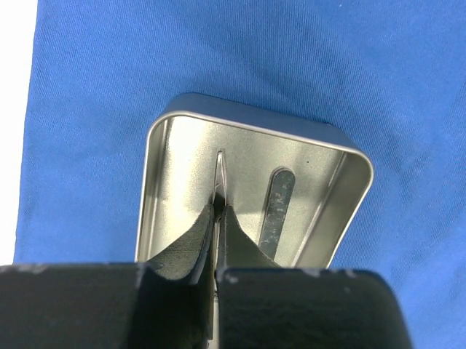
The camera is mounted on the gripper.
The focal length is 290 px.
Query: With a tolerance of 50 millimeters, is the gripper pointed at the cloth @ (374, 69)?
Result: No.
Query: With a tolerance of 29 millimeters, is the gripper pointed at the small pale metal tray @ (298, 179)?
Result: No.
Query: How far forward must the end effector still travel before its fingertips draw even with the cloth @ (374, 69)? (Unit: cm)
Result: 2.9 centimeters.
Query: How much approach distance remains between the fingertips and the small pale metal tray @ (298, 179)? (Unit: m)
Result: 0.008 meters.
